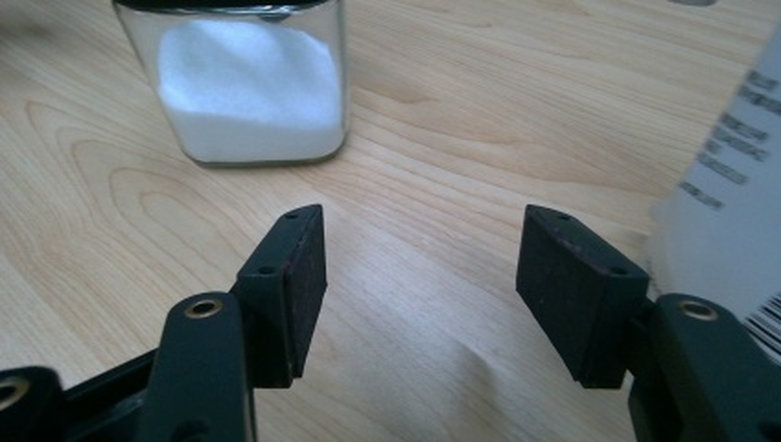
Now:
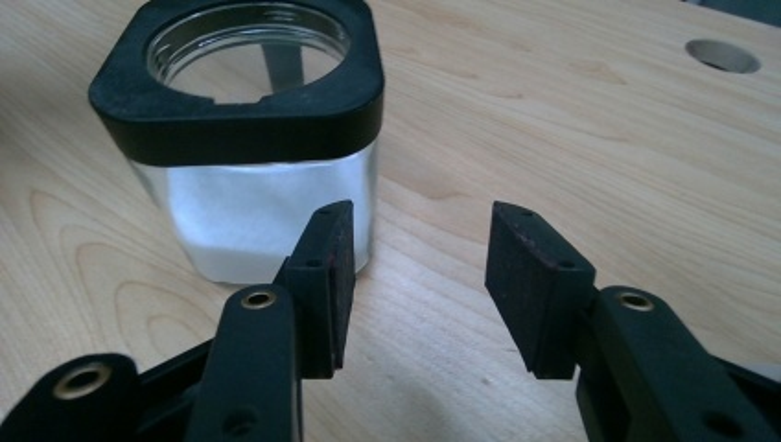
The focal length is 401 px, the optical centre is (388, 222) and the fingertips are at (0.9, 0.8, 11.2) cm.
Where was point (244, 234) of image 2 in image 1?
[227, 101]
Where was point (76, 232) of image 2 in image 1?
[71, 133]
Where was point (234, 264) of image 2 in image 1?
[219, 134]
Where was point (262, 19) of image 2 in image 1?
out of view
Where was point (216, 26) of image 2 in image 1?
out of view
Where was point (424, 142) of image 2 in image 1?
[397, 61]
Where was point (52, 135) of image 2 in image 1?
[45, 60]
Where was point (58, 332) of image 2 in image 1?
[57, 205]
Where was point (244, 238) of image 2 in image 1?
[227, 105]
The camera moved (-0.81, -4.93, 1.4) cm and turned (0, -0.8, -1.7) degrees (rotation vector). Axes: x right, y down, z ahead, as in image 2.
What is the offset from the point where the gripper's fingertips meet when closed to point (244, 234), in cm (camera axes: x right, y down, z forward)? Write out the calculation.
Same point in image 1: (227, 101)
Lens distortion: small
Corrected for the turn = (227, 101) rotated by (0, 0.8, 1.7) degrees = (237, 97)
Shift in y = 97 - 234 = -137 px
Pixels from centre = 97 - 222 = -125 px
Depth = (focal length * move down - pixels from centre * move ahead) / shift = (401 * (-4.93) - (-125) * 1.4) / (-137) = (-1976.93 - (-175)) / (-137) = -1801.93 / (-137) = 13.2 cm
Right of the camera = (x - centre x) * depth / focal length = (244 - 388) * 13.2 / 401 = -4.7 cm
Down from the camera = (y - centre y) * depth / focal length = (234 - 222) * 13.2 / 401 = 0.4 cm
Offset = (right, down, depth) - fingertips = (-4.7, 0.4, 13.2) - (0.9, 0.8, 11.2) = (-5.6, -0.4, 2.0) cm
If I closed now, would that point be between the fingertips? no
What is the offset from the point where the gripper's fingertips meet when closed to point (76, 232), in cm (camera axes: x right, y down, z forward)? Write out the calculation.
Same point in image 1: (71, 133)
Lens distortion: small
Corrected for the turn = (71, 133) rotated by (0, 0.8, 1.7) degrees = (83, 125)
Shift in y = 125 - 232 = -107 px
Pixels from centre = 125 - 222 = -97 px
Depth = (focal length * move down - pixels from centre * move ahead) / shift = (401 * (-4.93) - (-97) * 1.4) / (-107) = (-1976.93 - (-135.8)) / (-107) = -1841.13 / (-107) = 17.2 cm
Right of the camera: about -13.6 cm
Down from the camera: about 0.5 cm
Offset = (right, down, depth) - fingertips = (-13.6, 0.5, 17.2) - (0.9, 0.8, 11.2) = (-14.5, -0.3, 6.0) cm
If I closed now, would that point be between the fingertips? no
